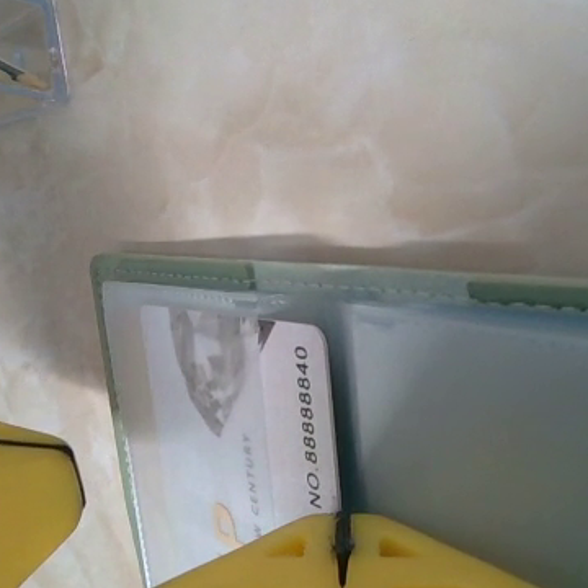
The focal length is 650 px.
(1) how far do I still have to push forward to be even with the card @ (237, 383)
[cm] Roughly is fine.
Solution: 3 centimetres
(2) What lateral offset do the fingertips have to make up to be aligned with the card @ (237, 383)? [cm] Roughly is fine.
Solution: 2 centimetres to the left
